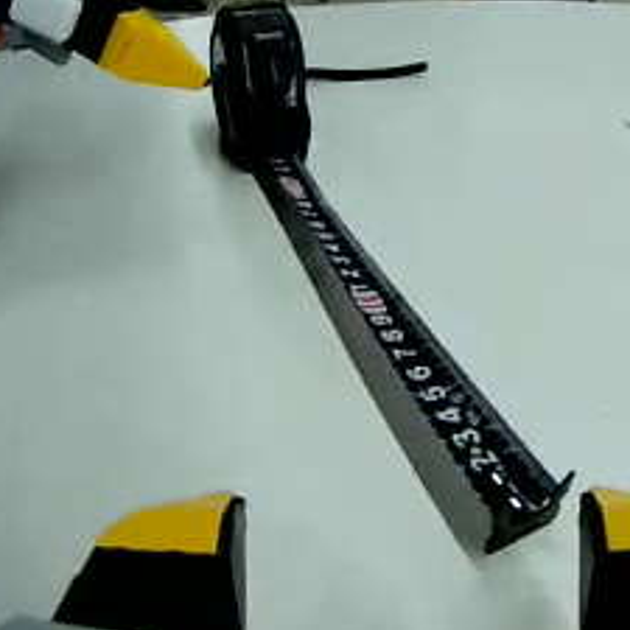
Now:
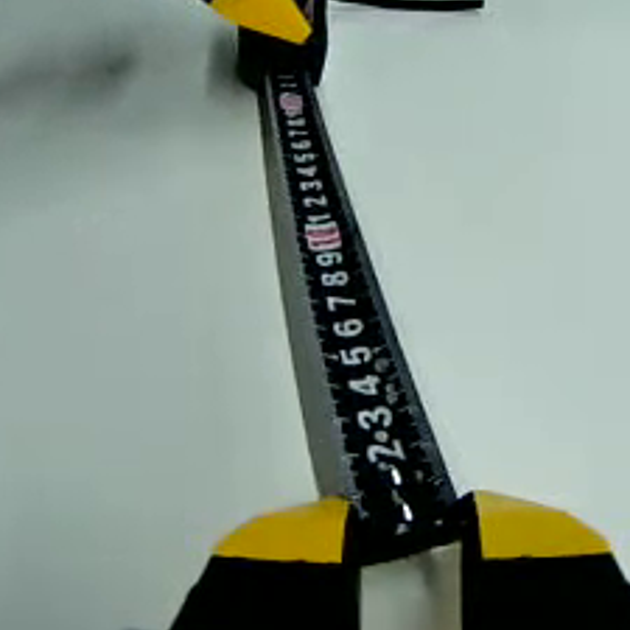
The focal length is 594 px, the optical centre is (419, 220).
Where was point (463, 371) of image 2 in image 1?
[508, 393]
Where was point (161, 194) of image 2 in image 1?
[187, 280]
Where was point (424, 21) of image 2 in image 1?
[372, 89]
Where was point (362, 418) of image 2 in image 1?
[456, 439]
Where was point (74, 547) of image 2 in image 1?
hidden
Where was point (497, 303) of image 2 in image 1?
[518, 333]
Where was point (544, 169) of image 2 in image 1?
[522, 213]
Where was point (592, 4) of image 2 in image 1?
[519, 53]
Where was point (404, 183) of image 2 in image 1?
[408, 243]
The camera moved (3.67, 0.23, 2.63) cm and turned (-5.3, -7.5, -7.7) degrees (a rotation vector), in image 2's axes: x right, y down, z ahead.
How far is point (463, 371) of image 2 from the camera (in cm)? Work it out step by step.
Same point in image 1: (508, 393)
Lens distortion: small
With the camera's turn undone = (508, 393) rotated by (5.3, 7.5, 7.7) degrees = (566, 354)
Shift in x = 566 − 463 = 103 px
Pixels from centre = 566 − 419 = 147 px
Depth = (focal length × move right − pixels from centre × move ahead) ÷ shift = (594 × 3.67 − 147 × 2.63) ÷ 103 = (2179.98 − 386.61) ÷ 103 = 1793.37 ÷ 103 = 17.4 cm
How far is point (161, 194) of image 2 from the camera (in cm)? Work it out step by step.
Same point in image 1: (187, 280)
Lens distortion: too large to triangulate
Depth by eye ≈ 22.4 cm
